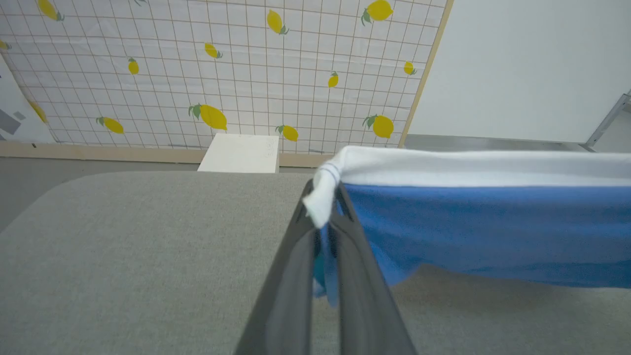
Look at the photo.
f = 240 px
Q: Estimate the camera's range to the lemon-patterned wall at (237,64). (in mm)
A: 694
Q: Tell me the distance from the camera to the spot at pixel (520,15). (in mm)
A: 808
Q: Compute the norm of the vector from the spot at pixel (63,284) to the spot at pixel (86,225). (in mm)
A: 79
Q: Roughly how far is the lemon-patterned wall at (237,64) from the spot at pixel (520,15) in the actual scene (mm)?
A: 981
